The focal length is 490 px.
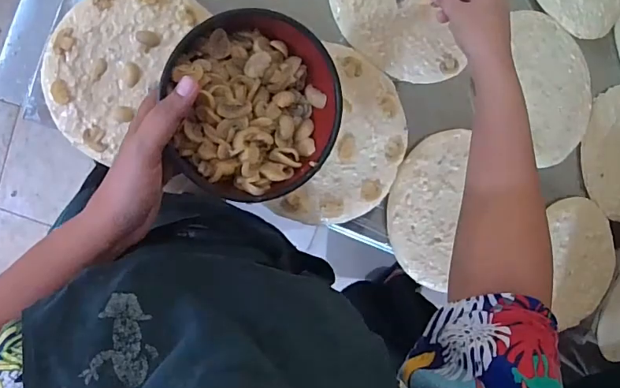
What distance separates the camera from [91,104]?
0.456 meters

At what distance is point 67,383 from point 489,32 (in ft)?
1.418

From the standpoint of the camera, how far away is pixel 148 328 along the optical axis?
0.232m

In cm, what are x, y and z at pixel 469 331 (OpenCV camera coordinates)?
(11.9, 9.4, 33.0)

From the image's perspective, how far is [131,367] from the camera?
0.670 feet

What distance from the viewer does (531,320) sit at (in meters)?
0.323

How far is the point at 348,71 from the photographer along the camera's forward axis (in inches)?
20.43

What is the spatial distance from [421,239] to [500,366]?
0.982ft

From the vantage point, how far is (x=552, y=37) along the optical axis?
1.899 feet

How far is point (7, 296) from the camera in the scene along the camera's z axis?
27.9 centimetres

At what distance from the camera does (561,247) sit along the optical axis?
637mm

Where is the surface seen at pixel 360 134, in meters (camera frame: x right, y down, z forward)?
(0.057, -0.067, 0.539)

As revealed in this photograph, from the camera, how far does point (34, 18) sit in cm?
46.6

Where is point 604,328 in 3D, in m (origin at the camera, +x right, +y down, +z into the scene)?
(0.572, 0.220, 0.773)
